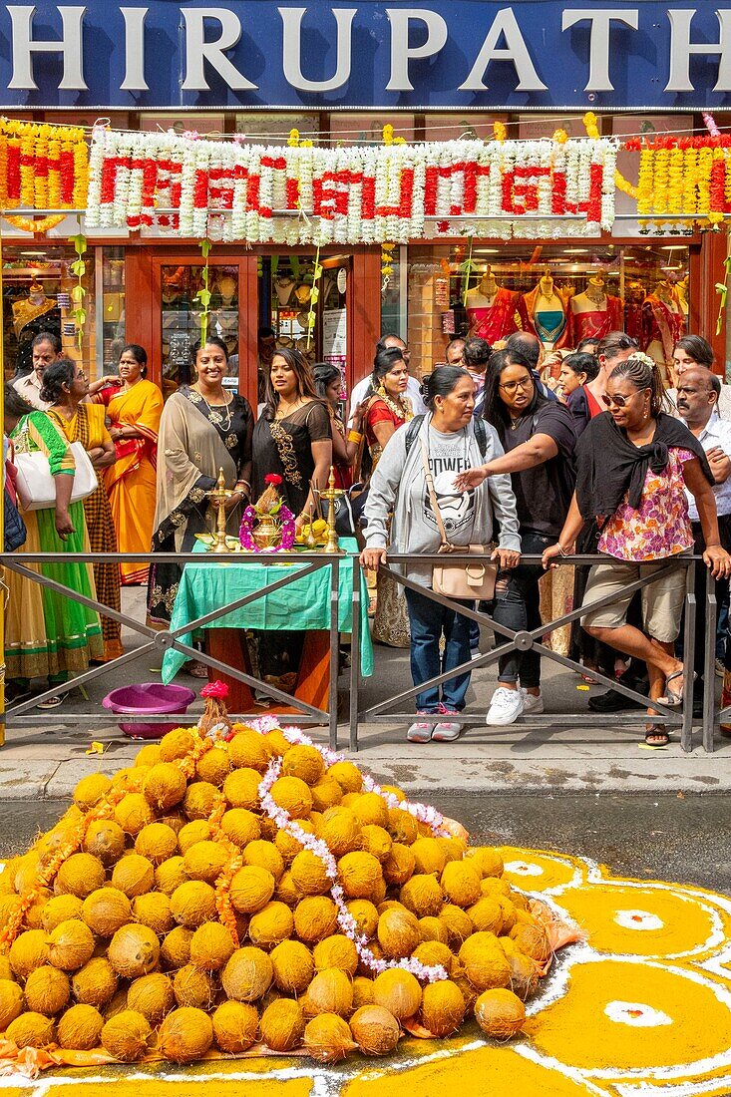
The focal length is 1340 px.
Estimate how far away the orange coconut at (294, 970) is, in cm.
374.2
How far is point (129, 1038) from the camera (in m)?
3.646
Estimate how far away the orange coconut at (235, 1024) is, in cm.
368.4
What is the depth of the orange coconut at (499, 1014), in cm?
378.9
